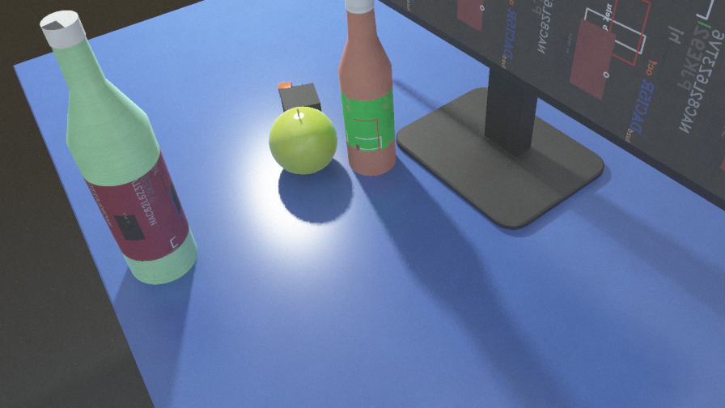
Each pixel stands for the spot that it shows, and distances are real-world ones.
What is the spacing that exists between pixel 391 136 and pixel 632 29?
30.6cm

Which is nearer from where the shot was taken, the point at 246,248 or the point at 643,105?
the point at 643,105

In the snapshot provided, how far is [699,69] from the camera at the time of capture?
1.772 feet

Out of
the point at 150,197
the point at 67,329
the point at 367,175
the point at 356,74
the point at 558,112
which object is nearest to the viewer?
the point at 150,197

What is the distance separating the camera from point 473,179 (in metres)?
0.79

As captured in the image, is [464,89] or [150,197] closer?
[150,197]

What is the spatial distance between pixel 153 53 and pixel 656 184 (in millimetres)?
757

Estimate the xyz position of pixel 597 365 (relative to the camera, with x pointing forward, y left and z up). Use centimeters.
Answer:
(62.5, -22.0, -15.1)

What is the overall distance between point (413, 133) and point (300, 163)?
16.1 centimetres

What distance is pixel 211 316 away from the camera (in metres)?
0.69

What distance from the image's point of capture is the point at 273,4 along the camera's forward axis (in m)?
1.14

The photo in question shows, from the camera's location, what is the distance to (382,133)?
2.566 ft

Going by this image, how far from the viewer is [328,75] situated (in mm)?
979

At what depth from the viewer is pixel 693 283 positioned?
2.234ft

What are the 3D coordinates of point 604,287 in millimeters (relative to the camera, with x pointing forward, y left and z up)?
(685, -248, -86)

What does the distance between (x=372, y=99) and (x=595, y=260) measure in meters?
0.30

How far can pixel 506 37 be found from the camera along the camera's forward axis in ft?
2.33
